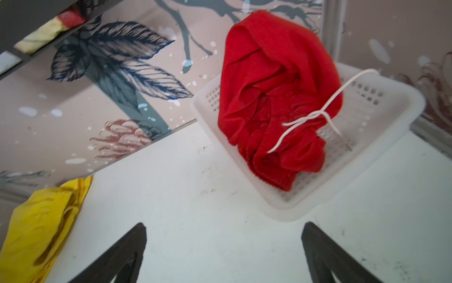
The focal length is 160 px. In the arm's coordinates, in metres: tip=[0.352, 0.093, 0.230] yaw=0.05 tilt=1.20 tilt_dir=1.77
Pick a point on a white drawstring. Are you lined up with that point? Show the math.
White drawstring: at (318, 115)
Going straight down, the gripper lands at: (272, 263)
Gap right in the image ≈ 0.129 m
Gap up in the image ≈ 0.195 m
Image right, in the arm's axes = (cos(yaw), sin(yaw)) = (cos(0.05), sin(0.05)) = (0.999, 0.050)
Image up, in the arm's axes = (-sin(yaw), cos(yaw)) = (-0.050, 0.999)
Move = gap right × image right + gap up × image up = 0.129 × (0.999, 0.050) + 0.195 × (-0.050, 0.999) = (0.119, 0.201) m
Target = tip + move = (0.352, 0.093) + (0.119, 0.201) = (0.471, 0.294) m
Length of the move = √(0.119² + 0.201²) = 0.234 m
Lined up (within 0.02 m)? 0.234 ≥ 0.02, so no
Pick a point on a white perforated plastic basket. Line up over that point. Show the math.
White perforated plastic basket: at (403, 102)
Going straight down, the gripper lands at: (272, 263)
Gap right in the image ≈ 0.218 m
Gap up in the image ≈ 0.150 m
Image right, in the arm's axes = (cos(yaw), sin(yaw)) = (cos(0.05), sin(0.05)) = (0.999, 0.050)
Image up, in the arm's axes = (-sin(yaw), cos(yaw)) = (-0.050, 0.999)
Move = gap right × image right + gap up × image up = 0.218 × (0.999, 0.050) + 0.150 × (-0.050, 0.999) = (0.210, 0.161) m
Target = tip + move = (0.352, 0.093) + (0.210, 0.161) = (0.562, 0.254) m
Length of the move = √(0.210² + 0.161²) = 0.265 m
Already lined up (within 0.02 m)? 0.265 ≥ 0.02, so no
